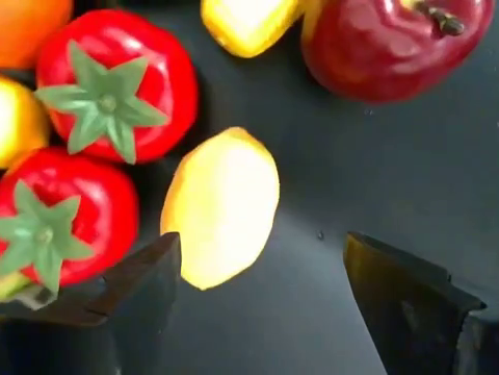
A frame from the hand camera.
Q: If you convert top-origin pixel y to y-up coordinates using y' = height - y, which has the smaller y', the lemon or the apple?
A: the lemon
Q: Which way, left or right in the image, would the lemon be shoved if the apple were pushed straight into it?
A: left
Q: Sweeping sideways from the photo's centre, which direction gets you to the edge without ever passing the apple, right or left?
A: left
